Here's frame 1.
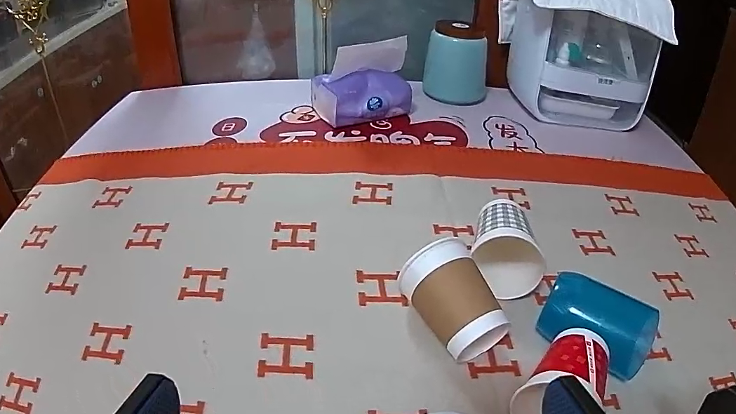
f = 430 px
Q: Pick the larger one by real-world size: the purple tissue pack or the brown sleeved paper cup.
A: the purple tissue pack
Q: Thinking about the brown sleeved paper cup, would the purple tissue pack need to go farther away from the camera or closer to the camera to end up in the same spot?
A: closer
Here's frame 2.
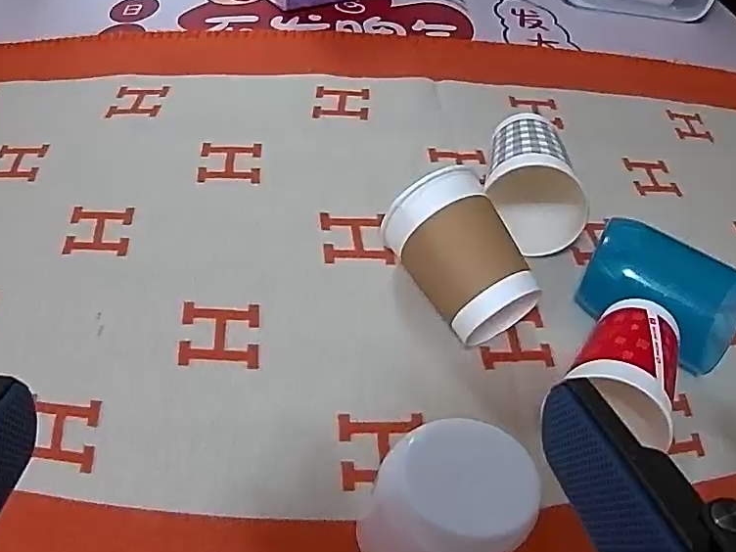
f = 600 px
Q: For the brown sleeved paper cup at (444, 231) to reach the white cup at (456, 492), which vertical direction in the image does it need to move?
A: down
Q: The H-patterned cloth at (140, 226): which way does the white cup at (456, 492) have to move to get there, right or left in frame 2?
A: left
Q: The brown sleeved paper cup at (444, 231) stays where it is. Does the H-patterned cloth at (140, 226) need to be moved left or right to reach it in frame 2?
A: right
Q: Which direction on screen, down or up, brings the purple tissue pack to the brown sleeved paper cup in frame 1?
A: down
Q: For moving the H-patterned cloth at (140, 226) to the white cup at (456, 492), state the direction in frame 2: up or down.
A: down
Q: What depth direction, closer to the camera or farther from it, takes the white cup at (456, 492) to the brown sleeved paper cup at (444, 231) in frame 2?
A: farther
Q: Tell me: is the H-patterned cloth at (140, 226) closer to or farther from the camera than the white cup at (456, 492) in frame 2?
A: farther
